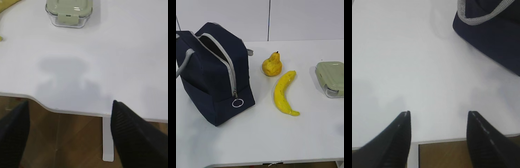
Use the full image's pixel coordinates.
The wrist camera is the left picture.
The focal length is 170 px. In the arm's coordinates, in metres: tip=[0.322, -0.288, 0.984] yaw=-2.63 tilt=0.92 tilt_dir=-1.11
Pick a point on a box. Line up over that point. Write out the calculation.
Box: at (69, 12)
Where the gripper would land: (55, 163)
Gap right in the picture ≈ 0.014 m
Gap up in the picture ≈ 0.262 m
Picture right, in the arm's axes = (cos(yaw), sin(yaw)) = (cos(-2.63), sin(-2.63)) = (-0.872, -0.490)
Picture up, in the arm's axes = (-sin(yaw), cos(yaw)) = (0.490, -0.872)
Move = gap right × picture right + gap up × picture up = 0.014 × (-0.872, -0.490) + 0.262 × (0.490, -0.872) = (0.116, -0.235) m
Target = tip + move = (0.322, -0.288) + (0.116, -0.235) = (0.438, -0.523) m
Distance to move = √(0.116² + (-0.235)²) = 0.262 m
Lined up already (within 0.02 m)? 0.262 ≥ 0.02, so no
